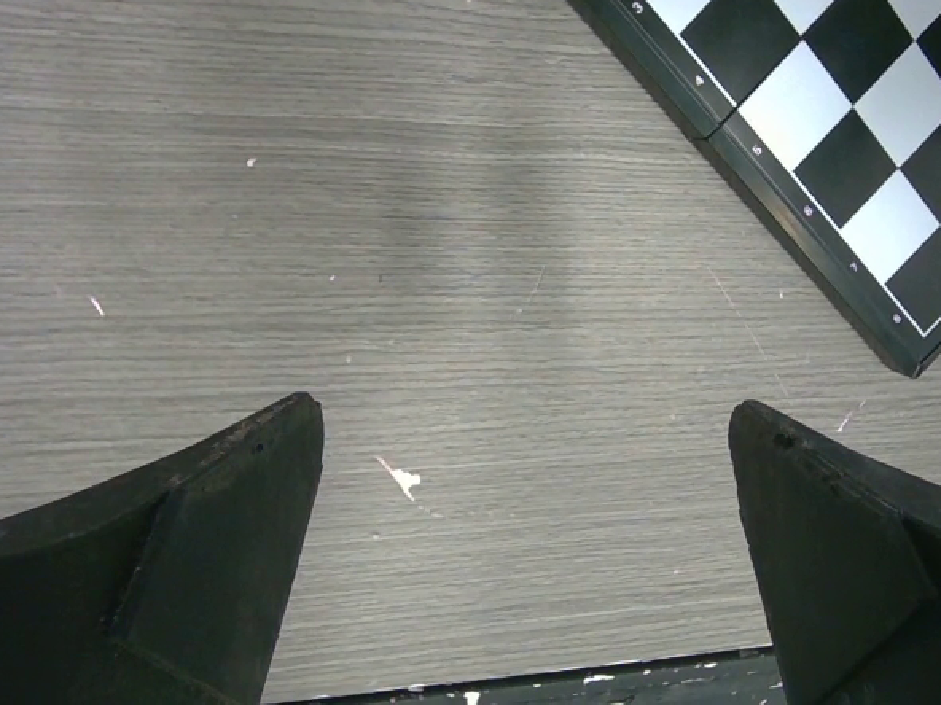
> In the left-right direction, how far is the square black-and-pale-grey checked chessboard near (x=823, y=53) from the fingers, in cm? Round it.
right 10 centimeters
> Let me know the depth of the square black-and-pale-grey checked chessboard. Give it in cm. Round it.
24 centimeters
